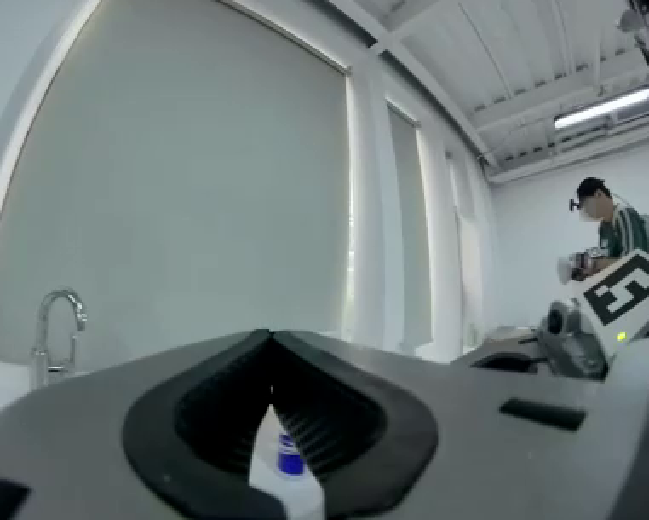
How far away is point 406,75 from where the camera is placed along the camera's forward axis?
1.811 meters

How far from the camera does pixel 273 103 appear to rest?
3.544ft

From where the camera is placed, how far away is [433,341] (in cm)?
215.4

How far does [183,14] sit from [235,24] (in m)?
0.298

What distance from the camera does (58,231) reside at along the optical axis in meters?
0.498

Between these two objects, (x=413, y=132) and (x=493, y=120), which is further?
(x=493, y=120)

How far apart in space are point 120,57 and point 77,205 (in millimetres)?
608

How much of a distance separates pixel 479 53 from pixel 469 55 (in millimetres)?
92

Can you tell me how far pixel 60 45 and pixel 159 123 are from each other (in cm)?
44.6

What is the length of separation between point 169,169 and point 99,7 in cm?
81.0

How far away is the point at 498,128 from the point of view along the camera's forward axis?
2.519 m

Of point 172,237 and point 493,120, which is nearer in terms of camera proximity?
point 172,237

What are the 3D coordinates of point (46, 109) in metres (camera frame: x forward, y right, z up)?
(0.421, -0.863, 0.442)

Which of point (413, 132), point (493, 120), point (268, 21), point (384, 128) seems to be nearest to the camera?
point (268, 21)

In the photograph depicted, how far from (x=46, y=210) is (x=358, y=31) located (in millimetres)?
2046

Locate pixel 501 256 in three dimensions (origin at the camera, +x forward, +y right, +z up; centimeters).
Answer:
(326.4, 237.0, -3.1)

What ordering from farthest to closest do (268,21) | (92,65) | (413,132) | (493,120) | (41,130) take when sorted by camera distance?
(493,120)
(413,132)
(268,21)
(92,65)
(41,130)

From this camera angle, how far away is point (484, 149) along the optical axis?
9.271 ft

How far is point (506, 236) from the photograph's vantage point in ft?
10.705

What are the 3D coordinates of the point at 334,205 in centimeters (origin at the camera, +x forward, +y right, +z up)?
(134.3, 5.8, 28.4)

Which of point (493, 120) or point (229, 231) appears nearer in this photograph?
point (229, 231)

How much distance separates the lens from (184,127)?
77.5 cm

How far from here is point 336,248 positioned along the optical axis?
1337 millimetres
